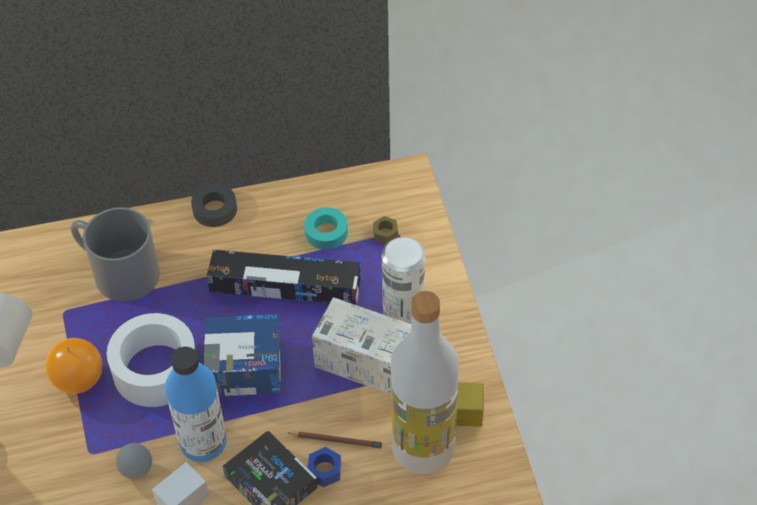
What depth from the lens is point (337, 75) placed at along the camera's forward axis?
2.272 m

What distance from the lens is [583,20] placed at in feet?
11.139

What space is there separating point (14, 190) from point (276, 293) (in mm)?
652

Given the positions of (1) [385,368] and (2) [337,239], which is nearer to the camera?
(1) [385,368]

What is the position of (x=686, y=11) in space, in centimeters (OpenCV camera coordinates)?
(73.1, -57.2, 340.9)

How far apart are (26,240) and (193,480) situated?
0.469 m

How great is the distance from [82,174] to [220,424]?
29.85 inches

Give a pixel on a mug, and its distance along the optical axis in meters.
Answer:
[119, 242], 1.911 meters

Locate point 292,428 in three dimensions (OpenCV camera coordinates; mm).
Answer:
(-106, 215, 1759)

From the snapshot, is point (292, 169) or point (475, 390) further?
point (292, 169)

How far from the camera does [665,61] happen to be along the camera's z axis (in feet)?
10.860

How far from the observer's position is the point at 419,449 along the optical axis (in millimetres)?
1671

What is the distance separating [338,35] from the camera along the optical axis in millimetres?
2206

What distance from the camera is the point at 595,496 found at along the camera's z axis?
8.652 ft

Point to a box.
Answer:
(270, 473)

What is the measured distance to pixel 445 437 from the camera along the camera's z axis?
65.62 inches

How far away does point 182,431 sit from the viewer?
1.681 m

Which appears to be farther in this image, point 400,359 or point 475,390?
point 475,390

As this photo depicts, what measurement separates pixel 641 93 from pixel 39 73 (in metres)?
1.572
